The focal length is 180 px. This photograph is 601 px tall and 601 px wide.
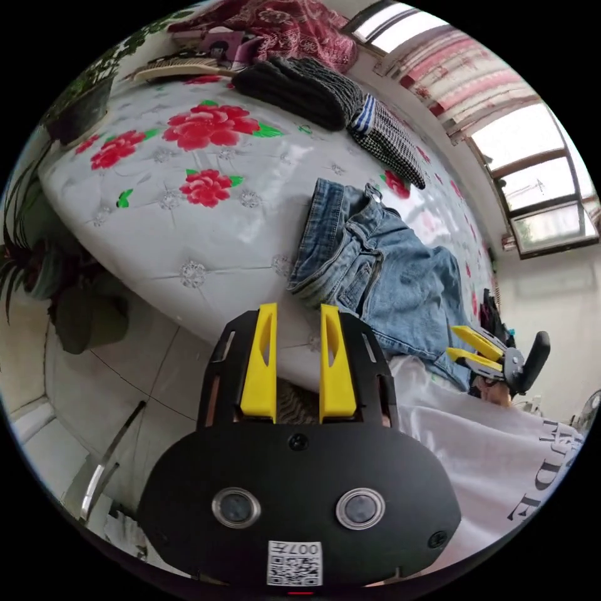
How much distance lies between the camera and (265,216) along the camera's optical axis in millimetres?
265

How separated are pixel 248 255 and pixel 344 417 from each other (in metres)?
0.237

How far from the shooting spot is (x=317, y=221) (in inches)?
10.38

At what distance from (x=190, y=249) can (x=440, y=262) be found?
61.4cm

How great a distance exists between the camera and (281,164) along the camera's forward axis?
29.1cm

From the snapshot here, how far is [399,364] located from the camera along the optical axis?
0.331 m

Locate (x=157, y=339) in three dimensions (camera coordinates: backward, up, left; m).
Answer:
(-0.818, -0.202, 0.862)

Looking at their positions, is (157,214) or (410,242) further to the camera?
(410,242)

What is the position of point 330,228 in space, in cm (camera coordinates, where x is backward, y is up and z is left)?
(-25.8, 12.0, -4.2)

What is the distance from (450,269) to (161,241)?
0.723 m

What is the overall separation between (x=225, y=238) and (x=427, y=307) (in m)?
0.494

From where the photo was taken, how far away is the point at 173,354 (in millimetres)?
850

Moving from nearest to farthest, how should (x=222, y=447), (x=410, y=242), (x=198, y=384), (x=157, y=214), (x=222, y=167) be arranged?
(x=222, y=447)
(x=157, y=214)
(x=222, y=167)
(x=410, y=242)
(x=198, y=384)

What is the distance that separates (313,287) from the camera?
23.7 centimetres

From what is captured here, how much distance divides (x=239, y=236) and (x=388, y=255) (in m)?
0.269

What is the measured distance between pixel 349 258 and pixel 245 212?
0.180m

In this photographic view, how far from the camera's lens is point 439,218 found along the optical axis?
2.060ft

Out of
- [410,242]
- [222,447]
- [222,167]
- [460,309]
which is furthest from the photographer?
[460,309]

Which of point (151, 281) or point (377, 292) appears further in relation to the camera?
point (377, 292)

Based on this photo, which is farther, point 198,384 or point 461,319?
point 198,384

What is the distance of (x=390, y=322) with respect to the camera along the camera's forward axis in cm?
33.1

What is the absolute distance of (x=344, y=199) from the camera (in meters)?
0.266

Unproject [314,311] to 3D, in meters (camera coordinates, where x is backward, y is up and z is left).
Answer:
(-0.275, -0.009, -0.018)
